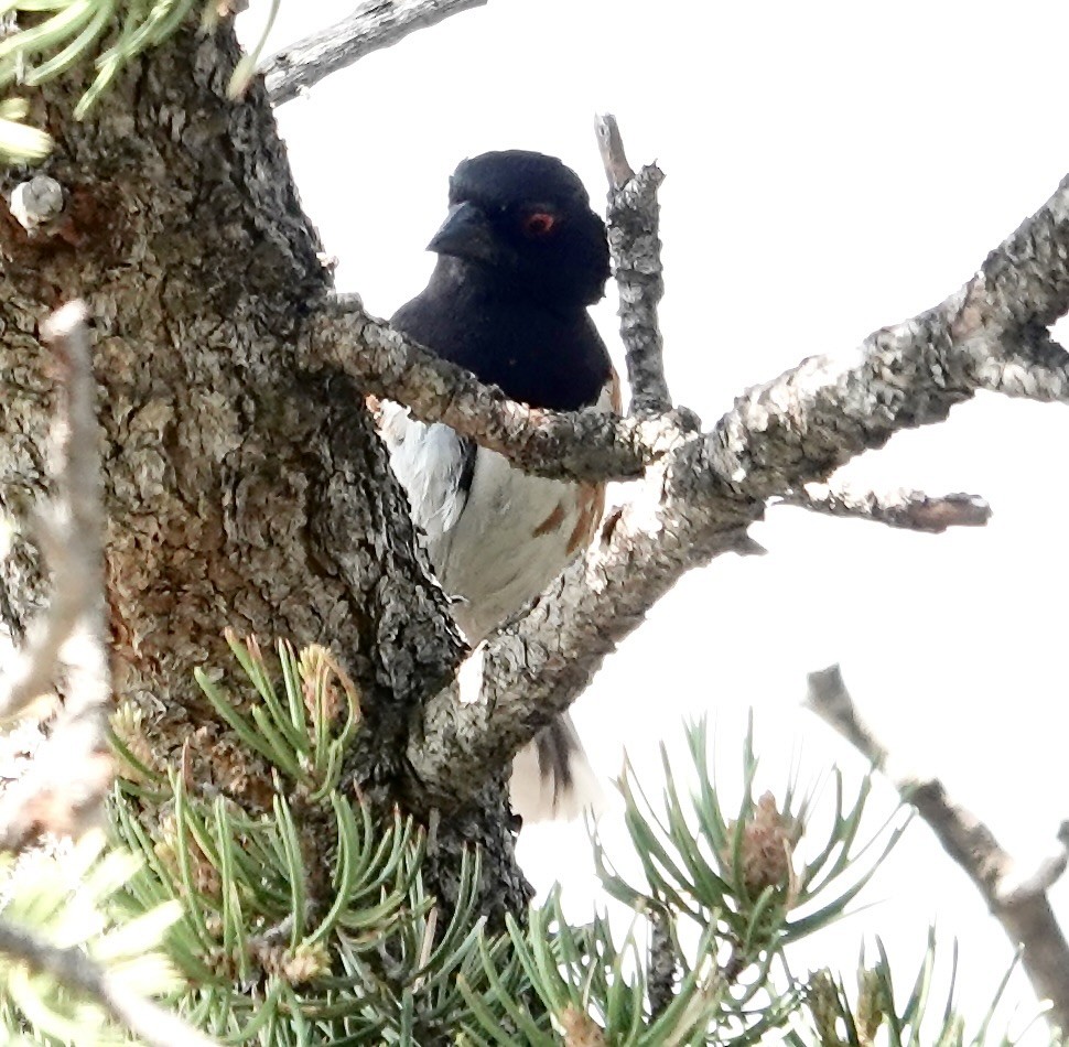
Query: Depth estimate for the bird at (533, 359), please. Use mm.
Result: 646 millimeters
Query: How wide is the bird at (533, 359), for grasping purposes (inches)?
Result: 2.6 inches
